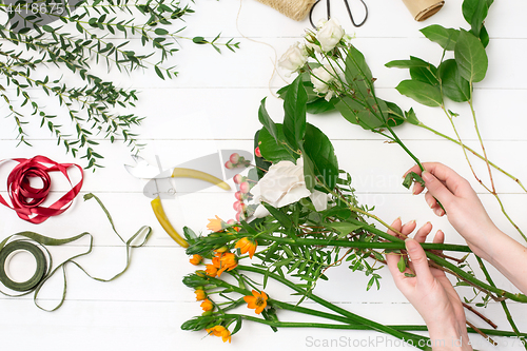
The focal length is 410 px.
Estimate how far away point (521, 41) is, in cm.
89.0
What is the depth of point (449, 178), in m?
0.701
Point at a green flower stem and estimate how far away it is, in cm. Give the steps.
Pixel: (362, 245)
Endpoints: (244, 234), (471, 251)
Apparent span = √((471 − 244)² + (251 − 234)²) = 228 px
Actual span ≈ 33.7 cm
Distance from the camera = focal length × actual span ÷ apparent span = 410 × 33.7 ÷ 228 = 60.6 cm
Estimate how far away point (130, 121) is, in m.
0.886
